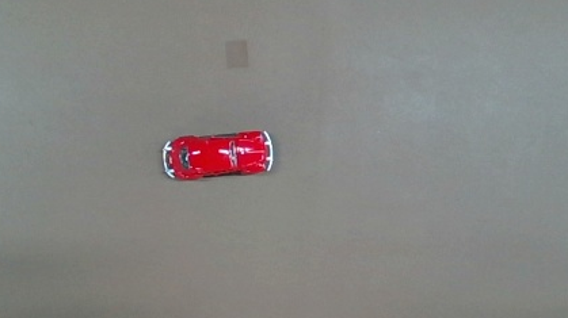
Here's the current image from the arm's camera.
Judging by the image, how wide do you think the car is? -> 1.7 inches
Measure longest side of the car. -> 4.7 inches
